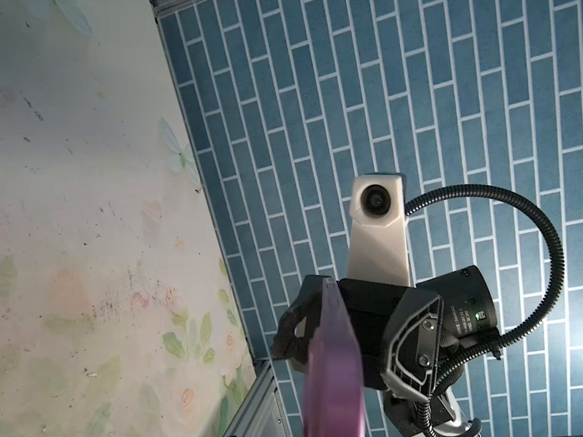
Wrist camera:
Quick sanity check: the surface at (x=52, y=432) more than 9 in out from the camera?
=> yes
The surface at (x=304, y=219) or the surface at (x=69, y=106): which one is farther away from the camera?
=> surface at (x=304, y=219)
What depth does the camera see the surface at (x=51, y=75) at, in inches?
=> 16.0
